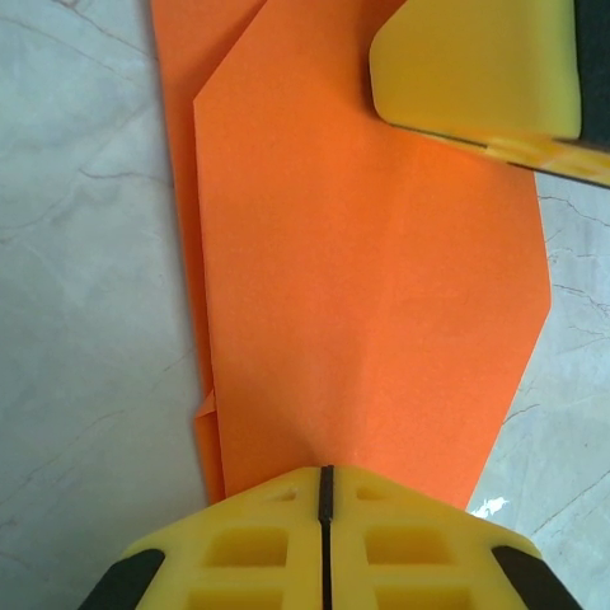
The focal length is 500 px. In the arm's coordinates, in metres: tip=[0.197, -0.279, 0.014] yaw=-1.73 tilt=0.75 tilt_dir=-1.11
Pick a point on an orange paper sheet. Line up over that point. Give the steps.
Orange paper sheet: pixel (366, 280)
Spot straight below the gripper: (316, 490)
Error right in the picture ≈ 0.012 m
Error up in the picture ≈ 0.040 m
Picture right, in the arm's axes = (cos(yaw), sin(yaw)) = (cos(-1.73), sin(-1.73)) = (-0.159, -0.987)
Picture up, in the arm's axes = (-sin(yaw), cos(yaw)) = (0.987, -0.159)
Move = error right · picture right + error up · picture up = 0.012 · (-0.159, -0.987) + 0.040 · (0.987, -0.159) = (0.038, -0.018) m
Target = tip + move = (0.197, -0.279) + (0.038, -0.018) = (0.235, -0.297) m
Distance to move = √(0.038² + (-0.018)²) = 0.042 m
Already lined up (within 0.02 m)? 0.042 ≥ 0.02, so no
